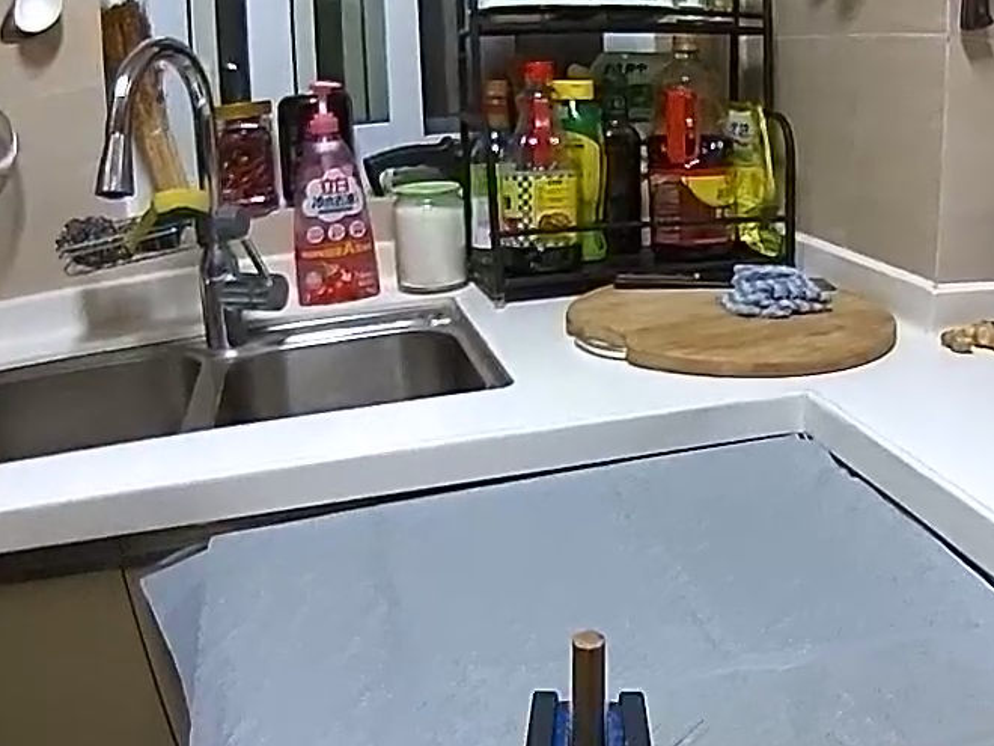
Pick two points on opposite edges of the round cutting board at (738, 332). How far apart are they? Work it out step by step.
Actual size ≈ 33.1 cm
Edge pixels: (568, 329), (895, 336)
Size in the image = sqrt((895 - 568)^2 + (336 - 329)^2) = 327 px
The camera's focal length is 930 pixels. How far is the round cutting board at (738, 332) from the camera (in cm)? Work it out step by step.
Depth = focal length * actual size / size in the image = 930 * 33.1 / 327 = 94.1 cm
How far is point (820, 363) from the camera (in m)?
0.84
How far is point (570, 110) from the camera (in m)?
1.08
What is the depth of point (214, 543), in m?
0.66
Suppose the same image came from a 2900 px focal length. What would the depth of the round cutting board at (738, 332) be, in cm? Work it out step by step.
Depth = focal length * actual size / size in the image = 2900 * 33.1 / 327 = 293.5 cm
